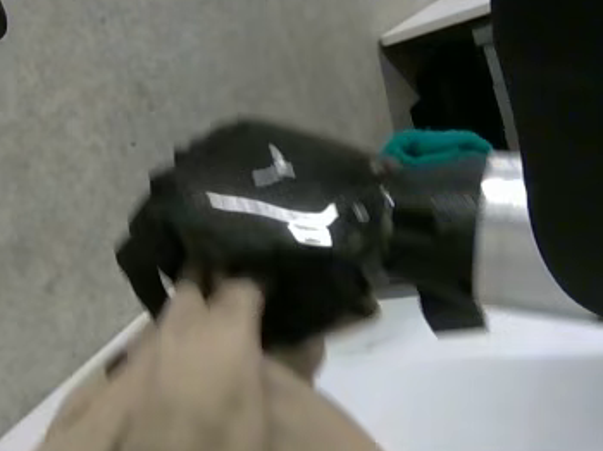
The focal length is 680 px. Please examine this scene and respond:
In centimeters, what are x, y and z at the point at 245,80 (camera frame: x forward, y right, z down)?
(120.4, -10.1, -26.2)

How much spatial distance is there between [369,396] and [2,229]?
462mm

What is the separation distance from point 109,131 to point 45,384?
34.5cm

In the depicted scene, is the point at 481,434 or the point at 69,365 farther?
the point at 69,365

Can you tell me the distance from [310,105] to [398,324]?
31.97 inches

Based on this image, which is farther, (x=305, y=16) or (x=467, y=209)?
(x=305, y=16)

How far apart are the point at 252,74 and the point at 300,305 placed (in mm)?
1012

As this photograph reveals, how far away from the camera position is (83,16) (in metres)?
0.890

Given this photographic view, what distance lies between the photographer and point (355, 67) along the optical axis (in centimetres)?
158.9

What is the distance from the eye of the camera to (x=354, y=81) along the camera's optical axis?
1.571 m

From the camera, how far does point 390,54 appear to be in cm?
176.8

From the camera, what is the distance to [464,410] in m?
0.503

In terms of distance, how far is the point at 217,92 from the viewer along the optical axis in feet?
3.706

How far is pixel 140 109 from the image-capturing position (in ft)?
3.167

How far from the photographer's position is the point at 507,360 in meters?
0.541

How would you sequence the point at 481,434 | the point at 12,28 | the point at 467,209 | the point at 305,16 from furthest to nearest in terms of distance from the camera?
the point at 305,16, the point at 12,28, the point at 481,434, the point at 467,209

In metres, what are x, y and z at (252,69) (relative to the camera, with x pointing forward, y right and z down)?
(1.224, -0.091, -0.285)

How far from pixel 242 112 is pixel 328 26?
43.0 cm

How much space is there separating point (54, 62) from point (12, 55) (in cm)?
6.2

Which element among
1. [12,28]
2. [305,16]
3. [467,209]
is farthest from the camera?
[305,16]

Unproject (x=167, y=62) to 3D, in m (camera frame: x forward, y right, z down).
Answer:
(1.029, -0.208, -0.253)

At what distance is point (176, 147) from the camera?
3.352 feet
